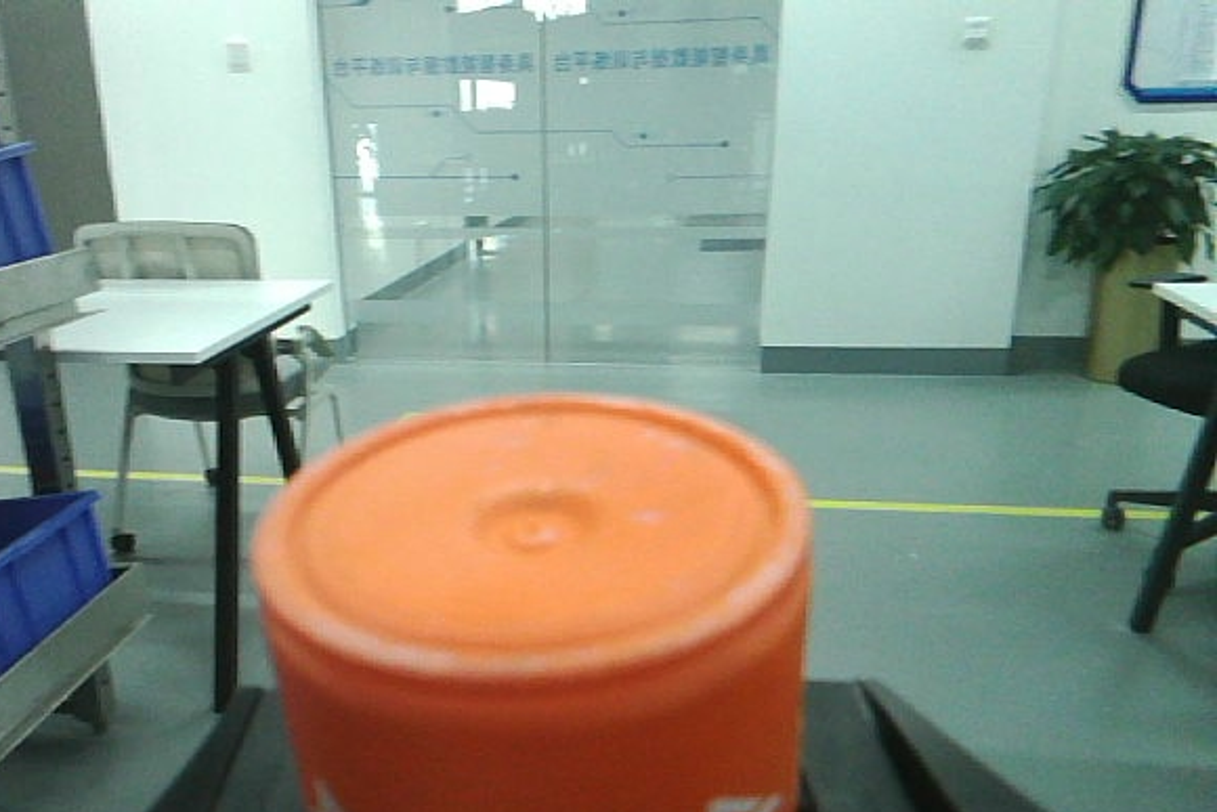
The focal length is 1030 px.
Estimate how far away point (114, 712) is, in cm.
201.7
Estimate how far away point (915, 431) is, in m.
3.47
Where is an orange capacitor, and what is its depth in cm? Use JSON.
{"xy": [536, 693], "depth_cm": 6.7}
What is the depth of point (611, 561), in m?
0.08
